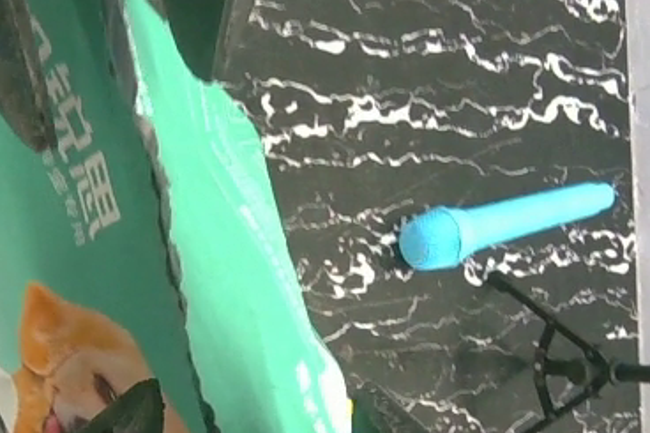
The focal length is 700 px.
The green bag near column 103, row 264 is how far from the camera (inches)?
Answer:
7.1 inches, roughly.
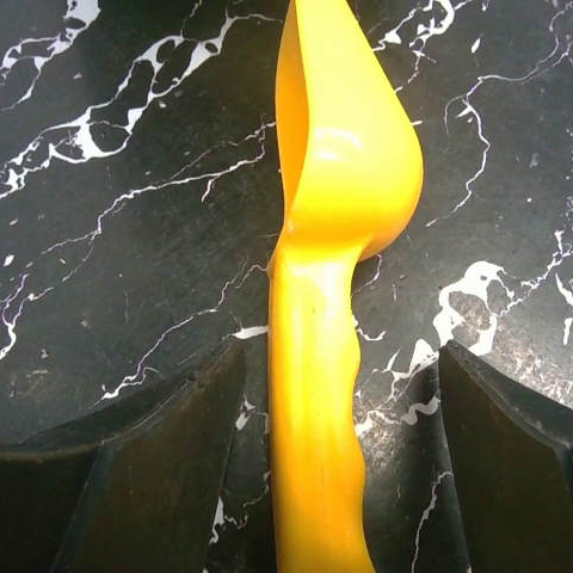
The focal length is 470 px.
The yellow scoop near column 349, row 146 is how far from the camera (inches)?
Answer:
4.8 inches, roughly.
